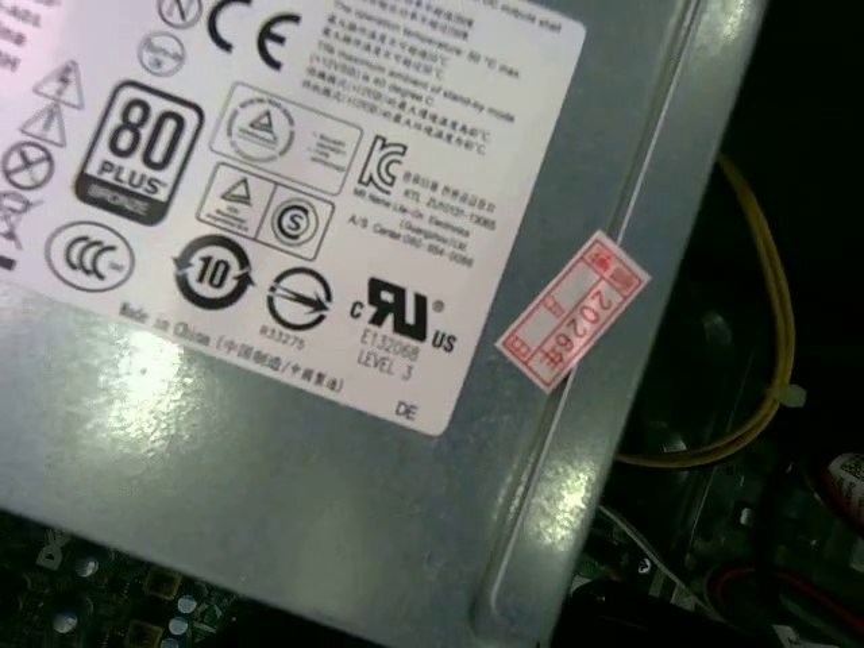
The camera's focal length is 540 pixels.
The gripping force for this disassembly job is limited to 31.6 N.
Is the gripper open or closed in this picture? No gripper jaws are visible here, so it can't be told whether it is open or closed.
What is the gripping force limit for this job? 31.6 N
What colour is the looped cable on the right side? Yellow
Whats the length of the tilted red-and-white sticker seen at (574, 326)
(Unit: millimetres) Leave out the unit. 15
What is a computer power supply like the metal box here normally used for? It converts mains electricity into the low-voltage power a computer's parts need.
